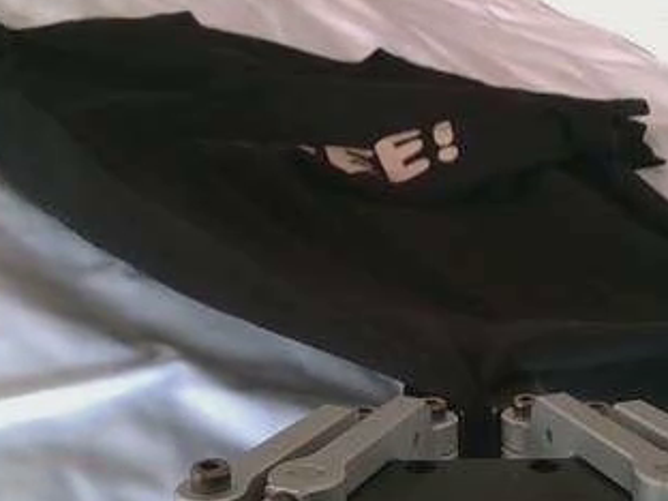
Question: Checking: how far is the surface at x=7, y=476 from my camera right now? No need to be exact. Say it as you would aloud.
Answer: thirteen inches

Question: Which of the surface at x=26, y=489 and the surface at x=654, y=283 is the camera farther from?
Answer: the surface at x=654, y=283

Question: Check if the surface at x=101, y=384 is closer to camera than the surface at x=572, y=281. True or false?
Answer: true

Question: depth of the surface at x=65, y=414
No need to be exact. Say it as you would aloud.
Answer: fourteen inches

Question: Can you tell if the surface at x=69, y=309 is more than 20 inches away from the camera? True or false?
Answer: false

